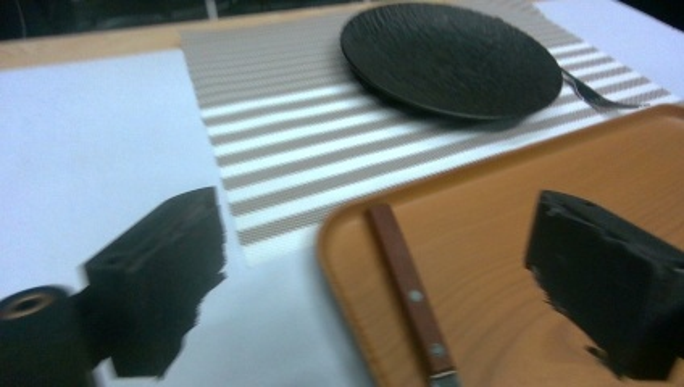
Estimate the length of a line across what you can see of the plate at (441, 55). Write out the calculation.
Actual size ≈ 20.4 cm
Opposite edges: (340, 36), (561, 85)
Size in the image = √((561 − 340)² + (85 − 36)²) = 226 px
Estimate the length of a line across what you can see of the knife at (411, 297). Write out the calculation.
Actual size ≈ 1.4 cm
Opposite edges: (400, 301), (425, 293)
Size in the image = √((425 − 400)² + (301 − 293)²) = 26 px
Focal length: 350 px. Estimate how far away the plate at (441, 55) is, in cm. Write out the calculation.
Depth = focal length × actual size / size in the image = 350 × 20.4 / 226 = 31.6 cm
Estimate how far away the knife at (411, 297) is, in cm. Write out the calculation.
Depth = focal length × actual size / size in the image = 350 × 1.4 / 26 = 18.8 cm
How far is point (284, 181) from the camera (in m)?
0.24
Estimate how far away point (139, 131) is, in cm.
26.0
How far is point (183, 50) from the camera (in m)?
0.34
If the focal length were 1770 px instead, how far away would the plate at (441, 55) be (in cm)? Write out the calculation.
Depth = focal length × actual size / size in the image = 1770 × 20.4 / 226 = 159.8 cm
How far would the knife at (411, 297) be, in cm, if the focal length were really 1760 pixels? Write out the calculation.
Depth = focal length × actual size / size in the image = 1760 × 1.4 / 26 = 94.8 cm
